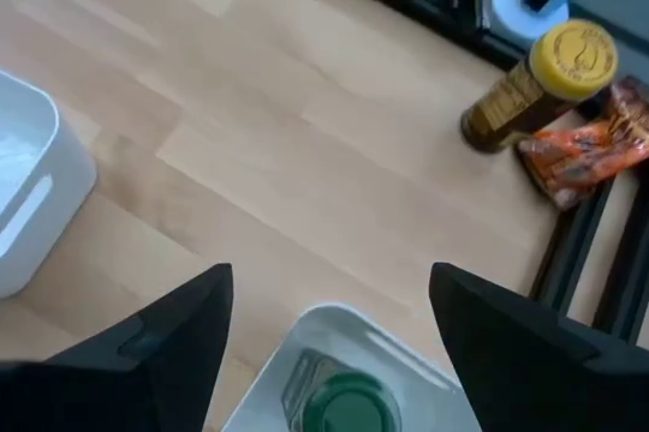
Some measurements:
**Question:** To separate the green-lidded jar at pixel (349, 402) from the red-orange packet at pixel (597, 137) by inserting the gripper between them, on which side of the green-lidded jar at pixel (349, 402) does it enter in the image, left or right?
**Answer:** Right

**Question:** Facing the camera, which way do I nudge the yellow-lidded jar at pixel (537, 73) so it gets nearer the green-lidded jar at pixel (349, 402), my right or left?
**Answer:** Right

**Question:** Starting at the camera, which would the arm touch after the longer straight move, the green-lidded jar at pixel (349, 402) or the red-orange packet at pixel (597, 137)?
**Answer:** The red-orange packet

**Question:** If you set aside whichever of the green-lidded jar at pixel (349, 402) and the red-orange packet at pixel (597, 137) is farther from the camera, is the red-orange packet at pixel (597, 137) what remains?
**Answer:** No

